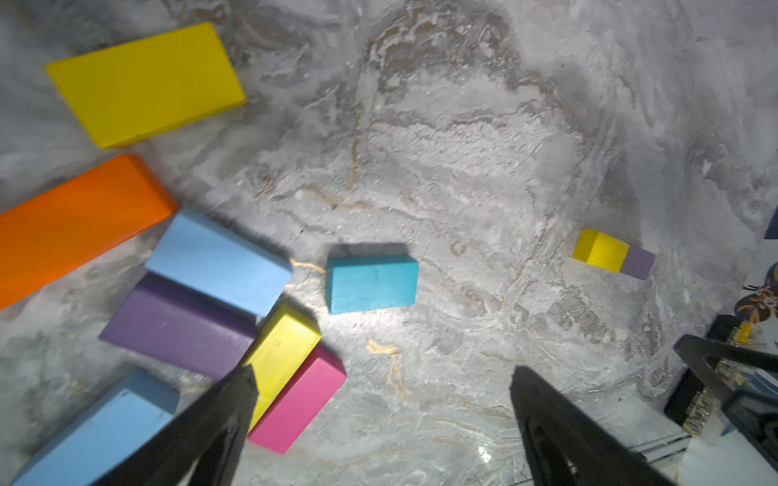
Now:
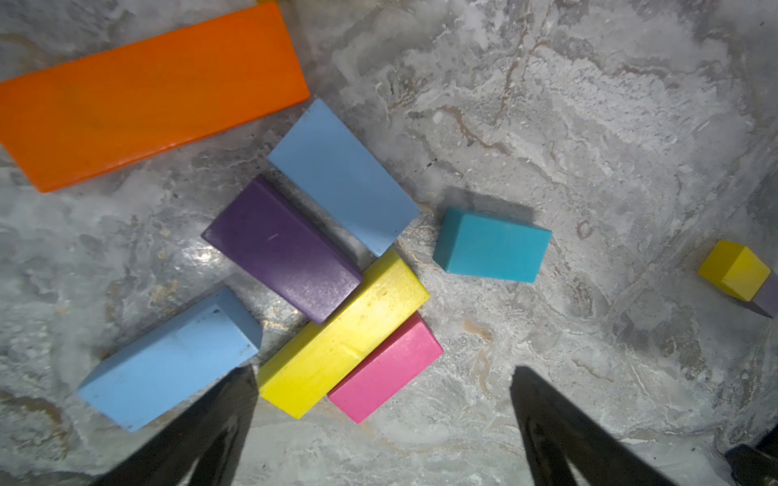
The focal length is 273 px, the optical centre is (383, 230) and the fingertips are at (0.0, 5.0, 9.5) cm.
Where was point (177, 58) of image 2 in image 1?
[47, 213]
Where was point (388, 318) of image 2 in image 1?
[288, 361]
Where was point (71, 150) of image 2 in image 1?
out of view
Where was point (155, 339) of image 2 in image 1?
[77, 426]
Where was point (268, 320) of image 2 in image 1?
[184, 385]
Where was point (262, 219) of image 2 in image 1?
[151, 311]
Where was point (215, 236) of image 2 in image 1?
[112, 333]
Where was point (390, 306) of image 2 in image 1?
[287, 351]
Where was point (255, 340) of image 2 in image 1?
[170, 407]
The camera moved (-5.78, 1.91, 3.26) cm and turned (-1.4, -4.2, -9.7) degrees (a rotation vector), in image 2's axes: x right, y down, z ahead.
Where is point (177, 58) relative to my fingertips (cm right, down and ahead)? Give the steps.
Same point in image 1: (47, 213)
Lens distortion: small, but non-square pixels can throw off triangulation
Depth ≈ 8.4 cm
Right of the camera ≈ -6.4 cm
Down from the camera ≈ -5.0 cm
Offset = (right, down, depth) − fingertips = (-6.4, -5.0, 8.4) − (0.0, 5.0, 9.5) = (-6.4, -10.0, -1.1) cm
Between the fingers? no
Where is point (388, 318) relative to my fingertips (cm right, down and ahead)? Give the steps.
Same point in image 1: (288, 361)
Lens distortion: small
With the camera's turn undone = (288, 361) rotated by (1.4, 4.2, 9.7) degrees = (291, 334)
Parallax in x = 291 − 388 = -97 px
Pixels from centre = 291 − 383 = -92 px
Depth = (focal length × move right − pixels from centre × move ahead) / parallax = (273 × (-5.78) − (-92) × 3.26) / (-97) = (-1577.94 − (-299.92)) / (-97) = -1278.02 / (-97) = 13.2 cm
Right of the camera ≈ 0.3 cm
Down from the camera ≈ 4.0 cm
Offset = (right, down, depth) − fingertips = (0.3, 4.0, 13.2) − (0.0, 5.0, 9.5) = (0.3, -1.0, 3.7) cm
Between the fingers? no
